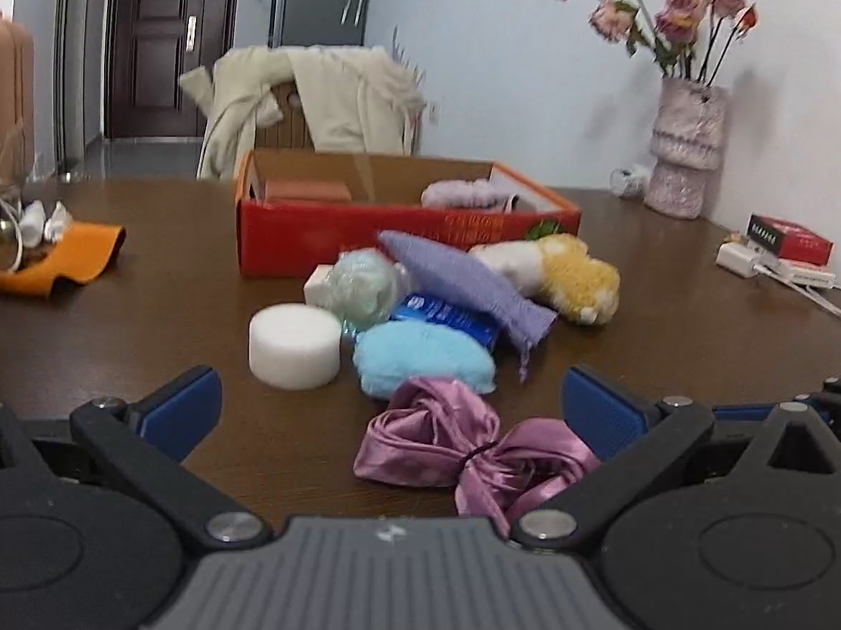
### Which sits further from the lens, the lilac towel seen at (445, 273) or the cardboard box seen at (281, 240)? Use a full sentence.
Of the cardboard box seen at (281, 240) and the lilac towel seen at (445, 273), the camera is farther from the cardboard box.

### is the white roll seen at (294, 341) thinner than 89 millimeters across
yes

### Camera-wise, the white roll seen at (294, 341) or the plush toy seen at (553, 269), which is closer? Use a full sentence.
In the comparison between the white roll seen at (294, 341) and the plush toy seen at (553, 269), the closer to the camera is the white roll.

